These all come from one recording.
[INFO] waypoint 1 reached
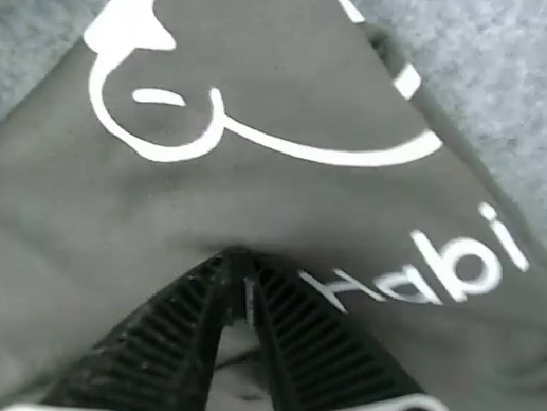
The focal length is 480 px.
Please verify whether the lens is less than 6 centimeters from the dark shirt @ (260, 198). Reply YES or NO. NO
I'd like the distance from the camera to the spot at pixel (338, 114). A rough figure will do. about 11 centimeters
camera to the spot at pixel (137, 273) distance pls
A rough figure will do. about 13 centimeters
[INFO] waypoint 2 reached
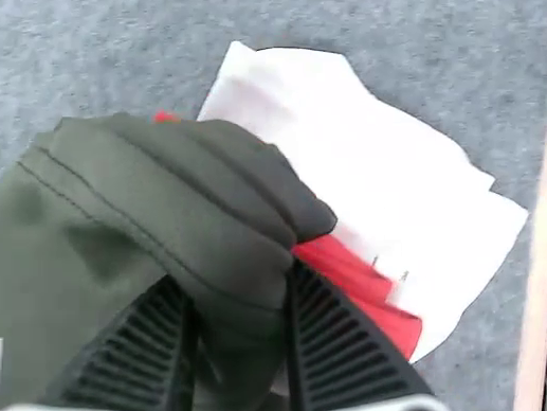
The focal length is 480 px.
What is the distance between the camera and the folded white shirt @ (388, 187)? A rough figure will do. about 22 centimeters
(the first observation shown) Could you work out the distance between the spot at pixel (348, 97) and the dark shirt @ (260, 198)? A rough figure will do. about 3 centimeters
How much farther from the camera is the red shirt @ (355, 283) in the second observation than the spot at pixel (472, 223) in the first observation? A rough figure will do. 8 centimeters
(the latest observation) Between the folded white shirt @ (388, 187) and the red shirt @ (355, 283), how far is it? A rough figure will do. about 5 centimeters
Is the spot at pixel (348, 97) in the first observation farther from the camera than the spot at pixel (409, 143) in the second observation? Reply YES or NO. NO
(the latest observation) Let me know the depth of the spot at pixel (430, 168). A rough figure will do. about 21 centimeters
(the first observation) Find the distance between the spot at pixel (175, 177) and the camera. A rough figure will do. about 12 centimeters
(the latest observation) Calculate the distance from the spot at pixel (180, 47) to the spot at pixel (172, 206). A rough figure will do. about 16 centimeters
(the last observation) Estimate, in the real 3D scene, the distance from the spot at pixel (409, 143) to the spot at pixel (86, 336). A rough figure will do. about 15 centimeters
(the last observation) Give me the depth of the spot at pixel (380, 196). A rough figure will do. about 22 centimeters
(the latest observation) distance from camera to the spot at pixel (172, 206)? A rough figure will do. about 11 centimeters
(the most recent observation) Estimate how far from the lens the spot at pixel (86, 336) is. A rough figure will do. about 14 centimeters
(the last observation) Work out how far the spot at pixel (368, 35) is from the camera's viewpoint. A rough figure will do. about 23 centimeters
